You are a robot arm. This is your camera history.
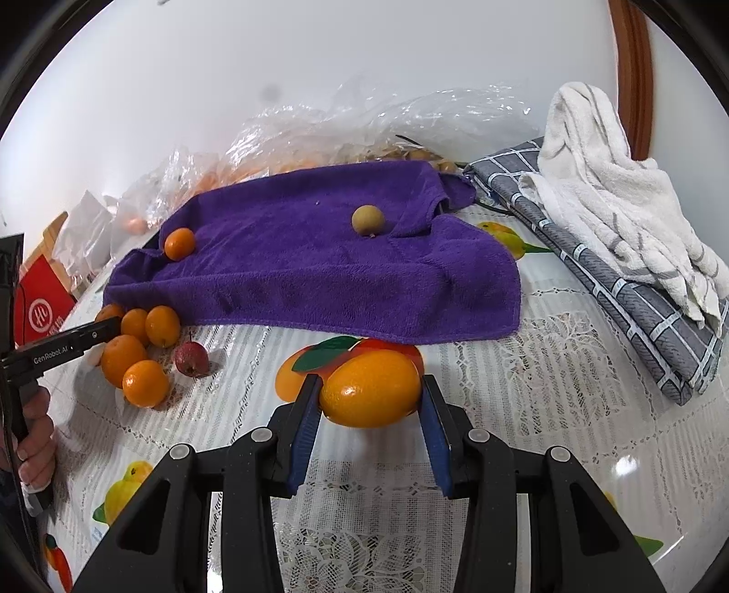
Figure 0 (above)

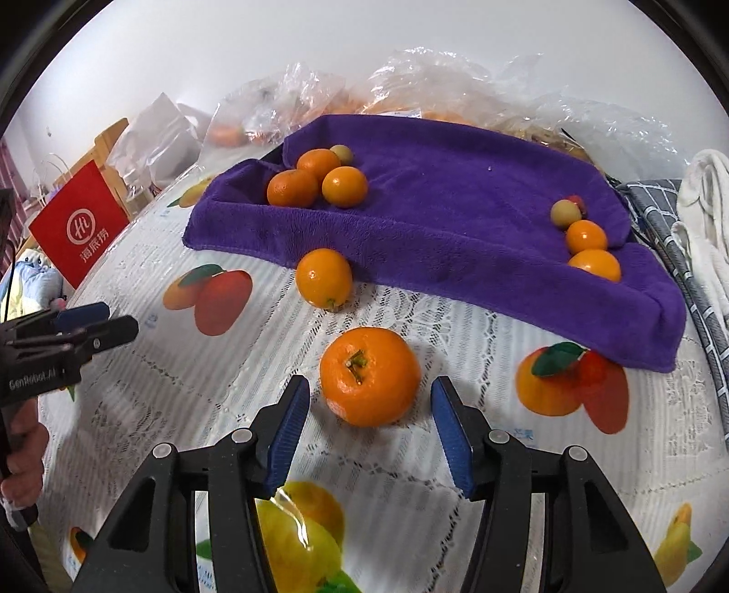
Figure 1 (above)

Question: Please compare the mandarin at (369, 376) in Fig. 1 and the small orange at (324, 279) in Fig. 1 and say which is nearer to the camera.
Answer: The mandarin, by the look of it.

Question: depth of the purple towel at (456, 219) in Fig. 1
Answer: Roughly 0.192 m from the viewpoint.

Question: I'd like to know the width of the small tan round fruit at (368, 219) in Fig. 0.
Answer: Roughly 0.028 m.

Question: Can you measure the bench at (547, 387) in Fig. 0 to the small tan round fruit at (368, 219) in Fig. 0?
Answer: Roughly 0.181 m.

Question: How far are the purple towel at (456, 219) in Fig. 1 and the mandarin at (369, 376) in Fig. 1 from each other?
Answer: Approximately 0.144 m.

